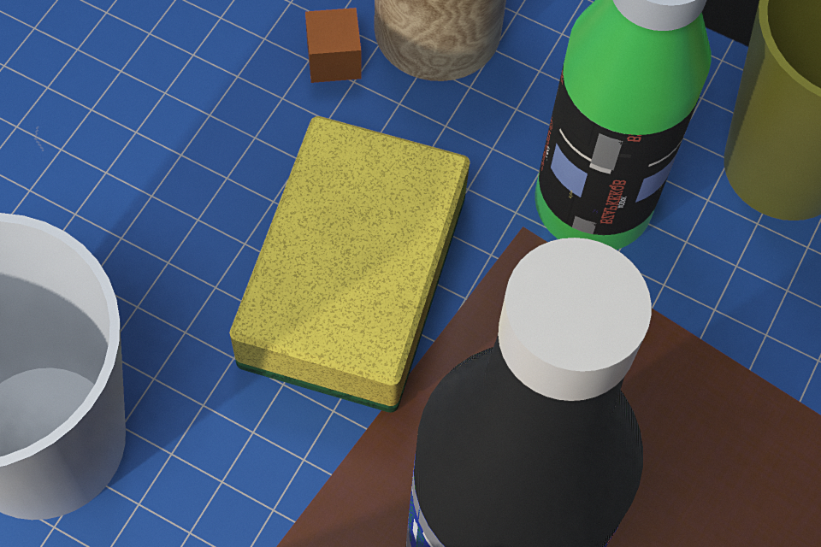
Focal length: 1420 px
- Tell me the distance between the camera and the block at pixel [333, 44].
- 56.8 cm
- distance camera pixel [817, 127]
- 49.0 cm
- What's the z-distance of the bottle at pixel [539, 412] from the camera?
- 31.0 cm
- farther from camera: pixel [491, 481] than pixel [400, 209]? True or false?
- false
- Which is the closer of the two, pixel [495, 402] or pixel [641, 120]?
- pixel [495, 402]
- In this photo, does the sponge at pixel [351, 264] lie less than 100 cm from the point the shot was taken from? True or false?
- true
